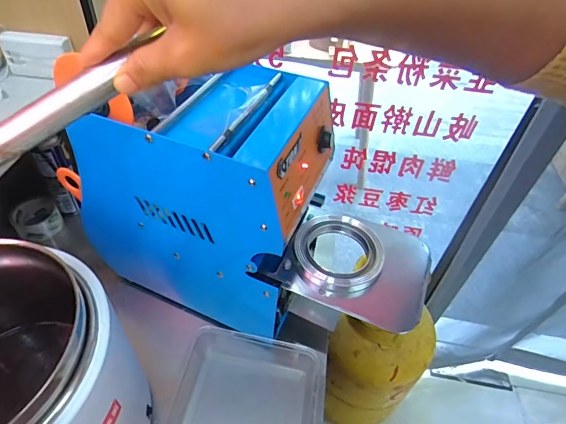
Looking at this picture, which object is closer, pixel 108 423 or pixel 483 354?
pixel 108 423

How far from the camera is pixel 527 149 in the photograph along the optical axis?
2.614 feet

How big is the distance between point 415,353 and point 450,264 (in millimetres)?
253

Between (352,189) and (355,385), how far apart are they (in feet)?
1.661

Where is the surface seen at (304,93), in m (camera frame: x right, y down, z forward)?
(0.025, -0.147, 0.484)

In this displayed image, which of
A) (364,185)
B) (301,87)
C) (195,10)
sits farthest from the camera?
(364,185)

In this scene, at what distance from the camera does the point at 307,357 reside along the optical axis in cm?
61.4

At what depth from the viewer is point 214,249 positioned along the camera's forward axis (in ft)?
1.725

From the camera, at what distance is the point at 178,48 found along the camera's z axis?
189 mm

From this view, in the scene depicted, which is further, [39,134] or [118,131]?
[118,131]

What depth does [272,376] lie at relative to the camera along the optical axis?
62.0 centimetres

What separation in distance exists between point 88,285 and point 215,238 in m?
0.164

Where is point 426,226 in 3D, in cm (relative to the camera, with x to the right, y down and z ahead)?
(76.9, 8.0, 216.8)

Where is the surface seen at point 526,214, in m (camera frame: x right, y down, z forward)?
(1.385, 0.014, 2.335)

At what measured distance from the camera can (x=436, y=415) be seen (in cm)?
140.8

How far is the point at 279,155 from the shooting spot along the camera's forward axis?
0.419 metres

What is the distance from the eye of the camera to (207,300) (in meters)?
0.640

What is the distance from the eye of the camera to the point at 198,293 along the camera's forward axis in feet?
2.066

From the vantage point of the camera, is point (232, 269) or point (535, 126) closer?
point (232, 269)

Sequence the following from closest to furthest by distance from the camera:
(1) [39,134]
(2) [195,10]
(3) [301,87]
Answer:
1. (2) [195,10]
2. (1) [39,134]
3. (3) [301,87]

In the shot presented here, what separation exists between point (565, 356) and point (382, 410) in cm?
80.0

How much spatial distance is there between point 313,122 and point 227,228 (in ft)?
0.569

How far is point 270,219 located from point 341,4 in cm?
28.7
